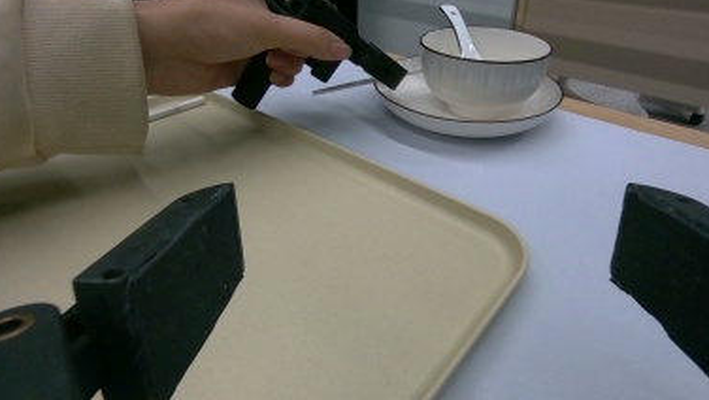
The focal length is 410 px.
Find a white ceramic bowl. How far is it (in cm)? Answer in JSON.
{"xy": [483, 87], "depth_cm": 33.1}
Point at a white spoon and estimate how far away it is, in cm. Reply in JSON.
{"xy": [447, 8], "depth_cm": 40.9}
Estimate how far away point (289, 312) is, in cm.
19.9
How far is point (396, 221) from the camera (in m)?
0.259
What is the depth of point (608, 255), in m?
0.238
